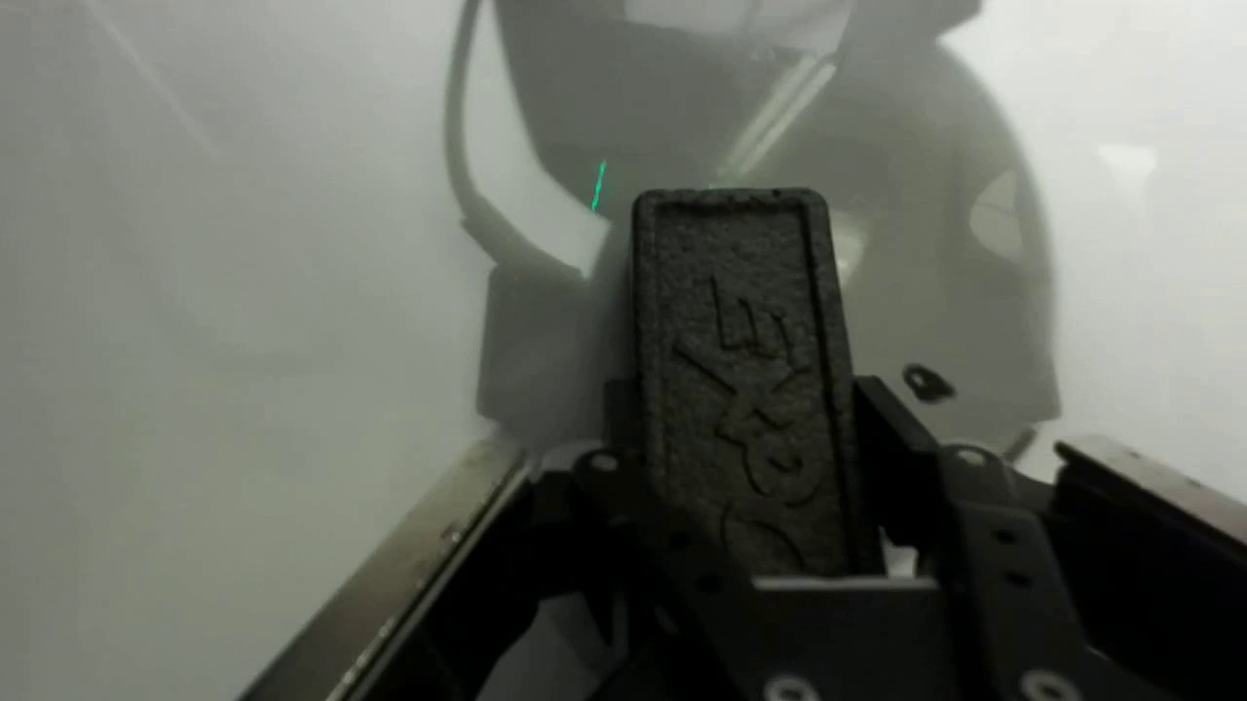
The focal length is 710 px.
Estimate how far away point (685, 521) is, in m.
0.100
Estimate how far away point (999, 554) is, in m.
0.093
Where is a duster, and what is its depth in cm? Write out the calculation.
Pixel: (740, 322)
Edges: (641, 401), (849, 368)
Span in pixels = √((849 - 641)² + (401 - 368)²) = 211 px
Real span ≈ 4.7 cm
Distance from the camera = focal length · real span / span in pixels = 710 · 4.7 / 211 = 15.8 cm
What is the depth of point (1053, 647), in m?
0.075
